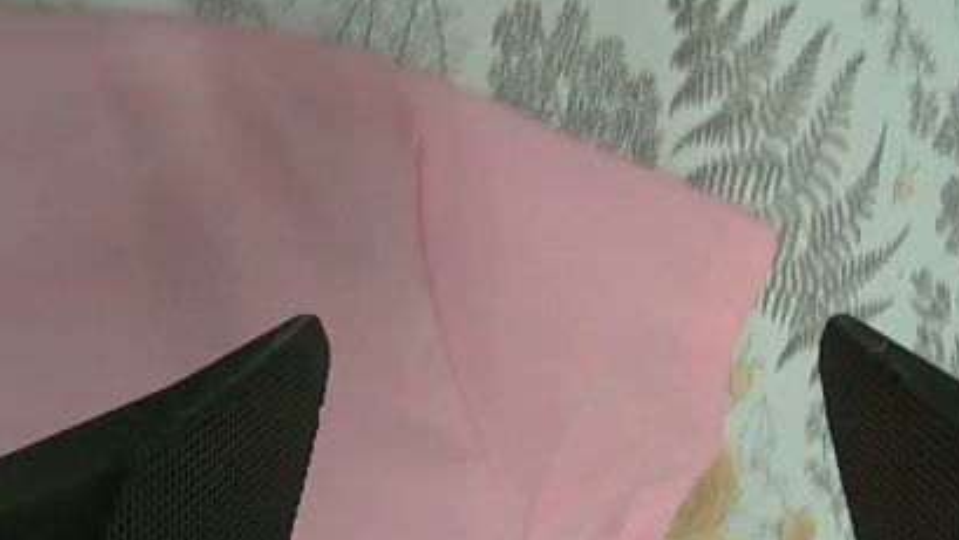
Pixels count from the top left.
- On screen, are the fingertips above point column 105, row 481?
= yes
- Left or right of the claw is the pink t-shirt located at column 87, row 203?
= left
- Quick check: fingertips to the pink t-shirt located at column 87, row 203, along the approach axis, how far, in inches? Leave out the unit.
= 2.1
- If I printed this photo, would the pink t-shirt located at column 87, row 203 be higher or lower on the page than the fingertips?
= higher
